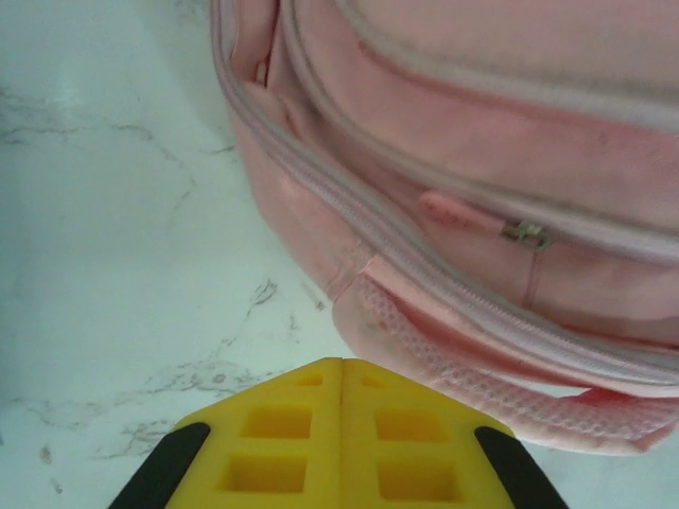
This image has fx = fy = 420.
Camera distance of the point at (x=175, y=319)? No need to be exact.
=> about 7 inches
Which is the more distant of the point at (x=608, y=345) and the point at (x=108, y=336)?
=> the point at (x=108, y=336)
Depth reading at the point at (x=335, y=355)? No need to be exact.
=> about 8 inches
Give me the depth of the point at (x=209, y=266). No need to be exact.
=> about 8 inches
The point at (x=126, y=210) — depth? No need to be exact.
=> about 7 inches
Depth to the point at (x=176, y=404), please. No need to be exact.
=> about 7 inches
